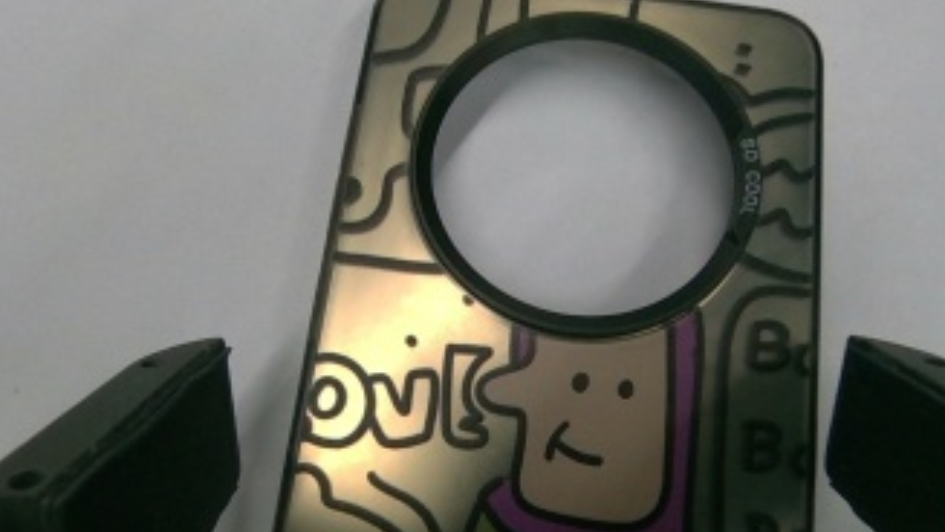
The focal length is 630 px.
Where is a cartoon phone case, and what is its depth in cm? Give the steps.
Location: (544, 510)
Endpoints: (312, 322), (817, 337)
Span in the image = sqrt((817 - 312)^2 + (337 - 322)^2) = 505 px
True span: about 7.9 cm
Depth = focal length * true span / span in the image = 630 * 7.9 / 505 = 9.9 cm
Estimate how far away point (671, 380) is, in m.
0.096
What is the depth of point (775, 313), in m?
0.099
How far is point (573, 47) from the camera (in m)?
0.119
